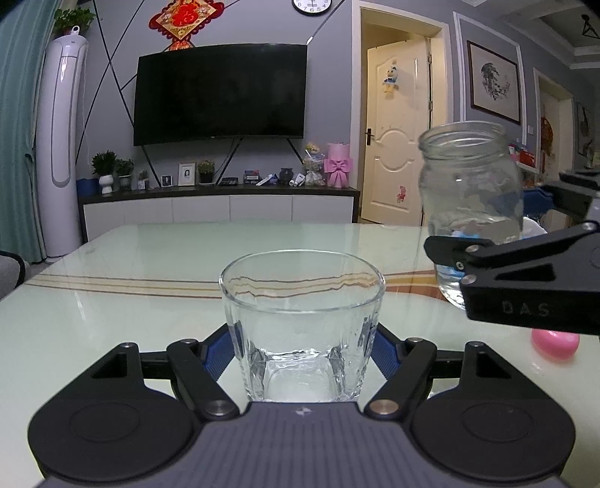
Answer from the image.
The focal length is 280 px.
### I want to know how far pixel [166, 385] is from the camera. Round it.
16 cm

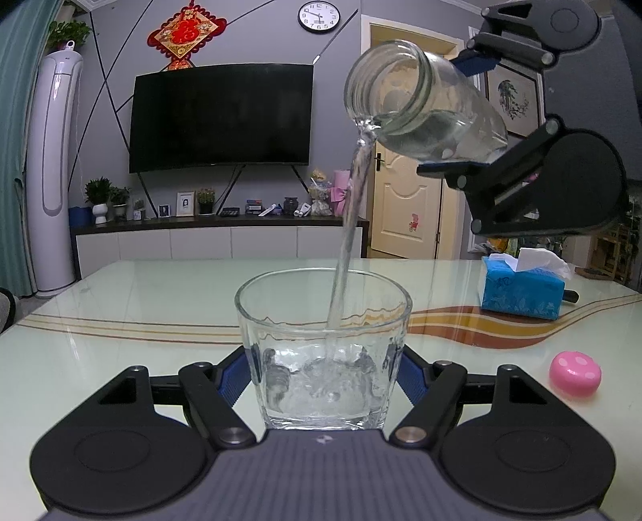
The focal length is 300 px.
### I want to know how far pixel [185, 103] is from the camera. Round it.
152 cm

